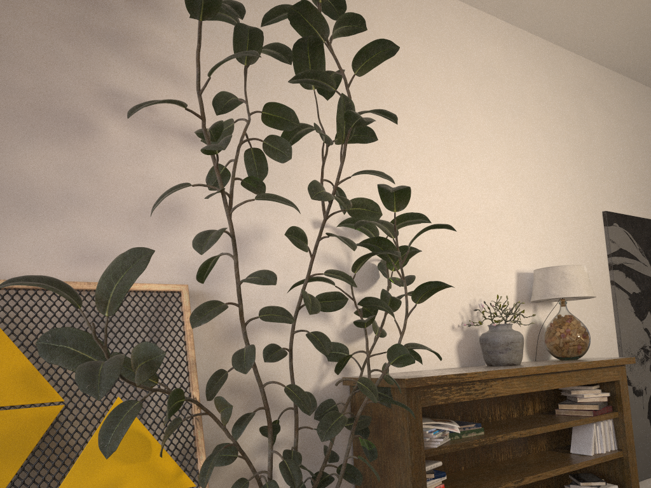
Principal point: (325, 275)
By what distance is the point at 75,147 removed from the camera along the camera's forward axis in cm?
220

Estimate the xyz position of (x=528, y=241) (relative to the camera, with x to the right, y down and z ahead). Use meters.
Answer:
(1.37, -0.23, 3.79)

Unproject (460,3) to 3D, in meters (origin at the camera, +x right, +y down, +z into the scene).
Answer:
(0.89, -1.80, 3.72)

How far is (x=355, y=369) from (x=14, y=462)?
1544 millimetres

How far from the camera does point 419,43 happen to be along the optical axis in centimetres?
343

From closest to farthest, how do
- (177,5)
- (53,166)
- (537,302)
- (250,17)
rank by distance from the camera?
(53,166)
(177,5)
(250,17)
(537,302)

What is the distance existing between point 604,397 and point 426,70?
2.26 meters

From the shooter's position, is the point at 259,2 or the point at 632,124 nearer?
the point at 259,2

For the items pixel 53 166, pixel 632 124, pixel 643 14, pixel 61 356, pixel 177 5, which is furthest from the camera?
pixel 632 124

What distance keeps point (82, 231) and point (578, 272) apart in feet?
9.21

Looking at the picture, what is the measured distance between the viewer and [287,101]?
2.81 meters

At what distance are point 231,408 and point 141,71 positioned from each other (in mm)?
1509

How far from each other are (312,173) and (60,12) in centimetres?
127

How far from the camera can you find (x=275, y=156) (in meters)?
1.97

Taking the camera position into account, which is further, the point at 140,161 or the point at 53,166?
the point at 140,161

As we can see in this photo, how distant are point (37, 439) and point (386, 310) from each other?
137 centimetres

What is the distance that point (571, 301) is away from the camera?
157 inches

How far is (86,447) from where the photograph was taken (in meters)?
1.90

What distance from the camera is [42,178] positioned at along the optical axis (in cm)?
211

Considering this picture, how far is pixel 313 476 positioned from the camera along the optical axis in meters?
2.23

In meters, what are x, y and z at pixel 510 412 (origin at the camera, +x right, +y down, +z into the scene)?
(1.12, 0.83, 3.39)

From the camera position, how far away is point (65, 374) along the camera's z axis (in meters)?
2.07

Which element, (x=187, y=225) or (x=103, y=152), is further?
(x=187, y=225)
